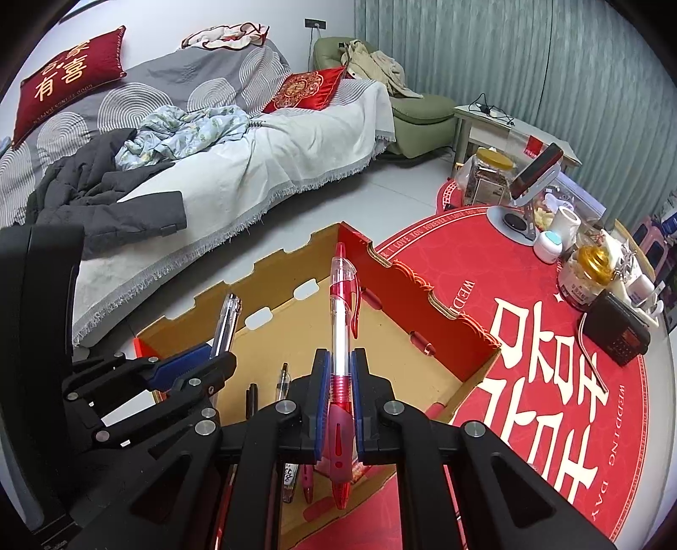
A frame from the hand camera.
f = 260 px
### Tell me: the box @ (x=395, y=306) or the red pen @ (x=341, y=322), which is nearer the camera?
Going with the red pen.

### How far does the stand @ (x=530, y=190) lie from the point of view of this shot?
The camera is 39.1 cm from the stand @ (x=530, y=190).

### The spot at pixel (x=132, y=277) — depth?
Close to 59.9 cm.

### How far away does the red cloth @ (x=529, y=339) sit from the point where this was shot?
Close to 31.1 cm.

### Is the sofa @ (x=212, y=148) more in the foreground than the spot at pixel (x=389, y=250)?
nope

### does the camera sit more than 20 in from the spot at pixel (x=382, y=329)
nope

